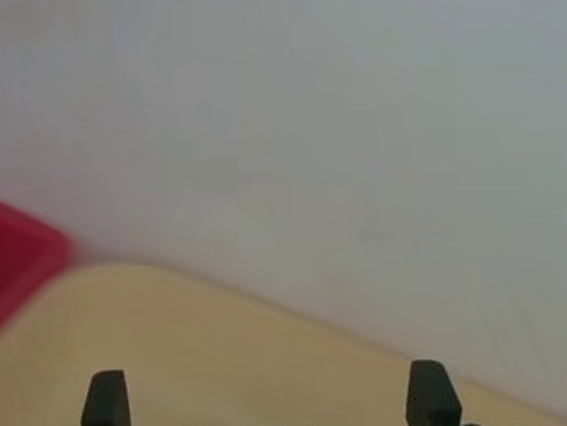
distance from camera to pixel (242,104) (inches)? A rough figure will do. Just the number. 13
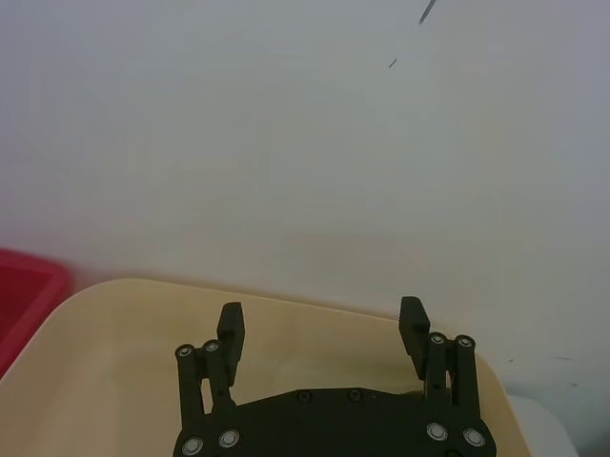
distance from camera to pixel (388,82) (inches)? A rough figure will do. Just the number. 8
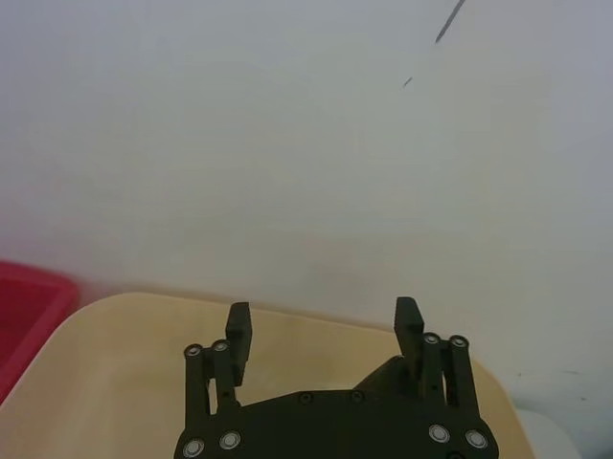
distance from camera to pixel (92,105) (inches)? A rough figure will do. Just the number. 9
